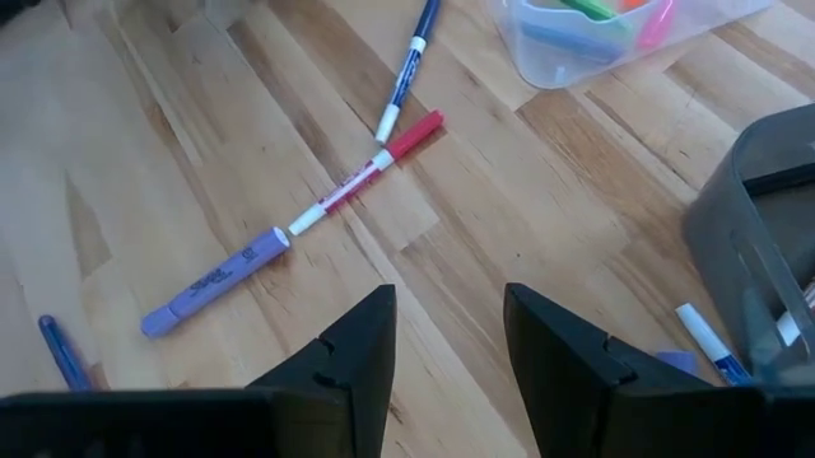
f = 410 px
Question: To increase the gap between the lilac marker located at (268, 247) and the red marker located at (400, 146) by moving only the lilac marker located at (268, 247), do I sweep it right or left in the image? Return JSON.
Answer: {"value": "left"}

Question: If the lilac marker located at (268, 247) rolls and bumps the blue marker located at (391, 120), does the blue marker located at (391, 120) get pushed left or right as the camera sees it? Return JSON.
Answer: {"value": "right"}

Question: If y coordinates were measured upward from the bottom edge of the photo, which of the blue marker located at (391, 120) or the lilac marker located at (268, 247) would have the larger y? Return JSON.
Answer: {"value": "the blue marker"}

